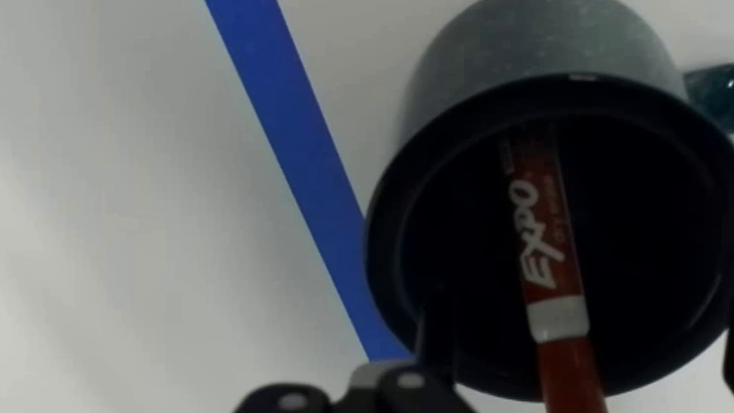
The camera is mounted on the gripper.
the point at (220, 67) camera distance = 269 millimeters
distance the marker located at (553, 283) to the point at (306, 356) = 168 millimeters
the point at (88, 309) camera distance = 341 millimeters
